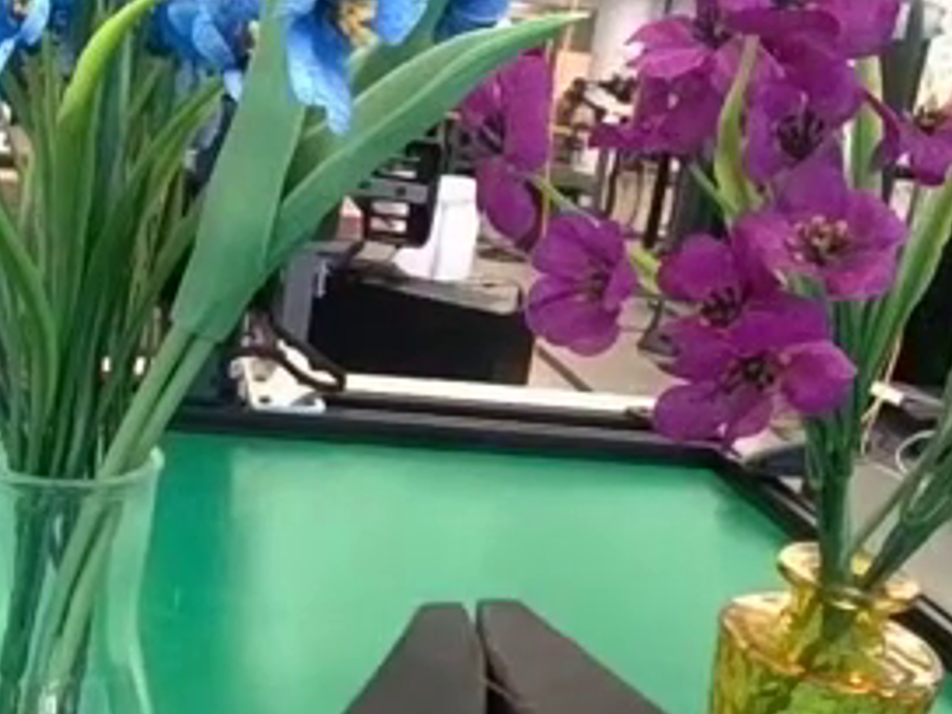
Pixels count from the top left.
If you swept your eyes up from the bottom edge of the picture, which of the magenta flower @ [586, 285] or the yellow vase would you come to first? The yellow vase.
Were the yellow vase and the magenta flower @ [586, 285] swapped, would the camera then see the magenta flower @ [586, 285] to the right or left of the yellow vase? Right.
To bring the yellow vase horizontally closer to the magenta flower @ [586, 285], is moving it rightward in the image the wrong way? Yes.
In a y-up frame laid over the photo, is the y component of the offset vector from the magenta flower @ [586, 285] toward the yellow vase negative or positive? Negative.
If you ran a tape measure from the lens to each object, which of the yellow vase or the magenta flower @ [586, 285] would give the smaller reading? The magenta flower.
